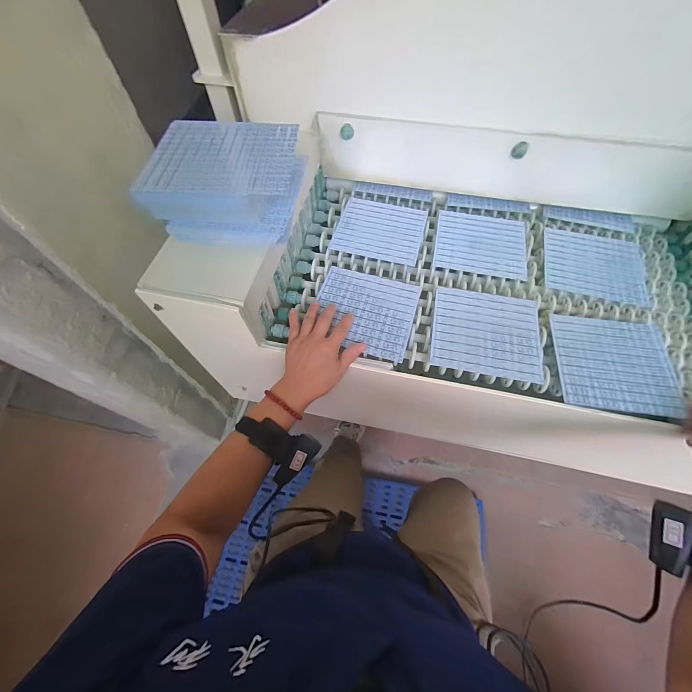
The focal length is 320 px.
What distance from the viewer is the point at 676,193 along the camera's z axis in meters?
0.55

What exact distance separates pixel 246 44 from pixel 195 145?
0.677ft

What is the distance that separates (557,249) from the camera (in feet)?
1.88

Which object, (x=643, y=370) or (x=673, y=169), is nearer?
(x=643, y=370)

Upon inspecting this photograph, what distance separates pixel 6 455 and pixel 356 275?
171.0cm

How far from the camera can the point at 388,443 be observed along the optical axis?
1.29m

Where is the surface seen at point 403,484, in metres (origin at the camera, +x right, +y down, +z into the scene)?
(0.221, 0.533, 1.215)

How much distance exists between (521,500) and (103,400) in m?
1.50

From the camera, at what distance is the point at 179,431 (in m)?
1.27

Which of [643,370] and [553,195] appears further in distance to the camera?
[553,195]

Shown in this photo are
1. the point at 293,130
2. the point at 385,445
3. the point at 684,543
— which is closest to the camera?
the point at 684,543

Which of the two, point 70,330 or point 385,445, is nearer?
point 70,330

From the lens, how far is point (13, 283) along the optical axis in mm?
496

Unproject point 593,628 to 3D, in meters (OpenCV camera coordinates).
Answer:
(0.877, 1.002, 1.123)

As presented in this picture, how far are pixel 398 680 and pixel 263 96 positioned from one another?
2.509 ft

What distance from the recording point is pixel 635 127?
52.1 cm

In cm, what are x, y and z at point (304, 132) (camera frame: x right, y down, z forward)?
(-7.7, -39.7, 59.0)

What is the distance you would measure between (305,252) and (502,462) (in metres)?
1.18

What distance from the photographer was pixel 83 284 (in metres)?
0.60

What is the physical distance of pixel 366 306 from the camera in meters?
0.52

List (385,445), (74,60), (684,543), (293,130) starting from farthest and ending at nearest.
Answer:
(385,445)
(74,60)
(293,130)
(684,543)

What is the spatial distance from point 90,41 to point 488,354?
840 millimetres

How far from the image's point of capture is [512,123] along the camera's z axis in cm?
57.4
